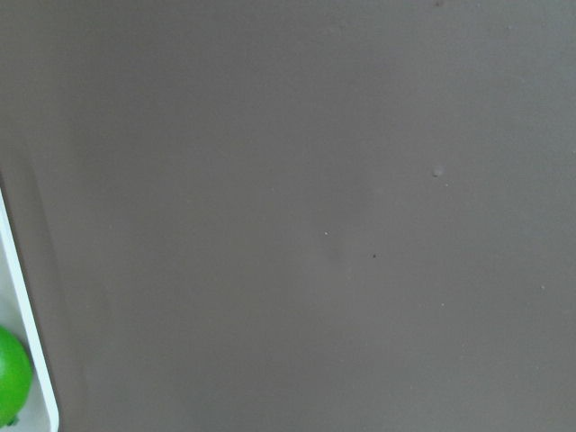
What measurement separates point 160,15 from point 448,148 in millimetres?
181

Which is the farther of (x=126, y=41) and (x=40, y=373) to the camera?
(x=40, y=373)

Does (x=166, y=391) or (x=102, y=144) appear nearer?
(x=102, y=144)

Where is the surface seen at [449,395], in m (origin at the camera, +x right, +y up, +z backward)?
(0.100, -0.113, -0.260)

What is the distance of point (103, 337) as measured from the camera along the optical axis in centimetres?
26.4

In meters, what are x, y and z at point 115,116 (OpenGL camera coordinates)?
(-0.102, 0.058, -0.244)

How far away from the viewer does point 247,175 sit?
0.246m

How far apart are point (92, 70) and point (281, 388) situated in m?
0.224

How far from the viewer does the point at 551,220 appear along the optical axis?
0.243 meters

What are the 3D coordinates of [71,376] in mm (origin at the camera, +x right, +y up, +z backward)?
(-141, -105, -268)

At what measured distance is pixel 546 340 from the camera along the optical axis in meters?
0.253

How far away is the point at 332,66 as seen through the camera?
0.773 ft

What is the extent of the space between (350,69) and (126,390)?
24.2cm

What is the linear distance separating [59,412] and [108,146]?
17.8cm

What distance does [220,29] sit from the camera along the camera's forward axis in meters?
0.235

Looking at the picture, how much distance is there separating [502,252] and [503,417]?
10.6 centimetres

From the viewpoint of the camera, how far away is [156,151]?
0.246 meters

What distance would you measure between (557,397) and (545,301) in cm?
6.3

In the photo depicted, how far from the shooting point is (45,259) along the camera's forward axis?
0.846 feet

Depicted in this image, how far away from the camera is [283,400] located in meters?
0.265

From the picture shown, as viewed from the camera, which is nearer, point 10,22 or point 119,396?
point 10,22
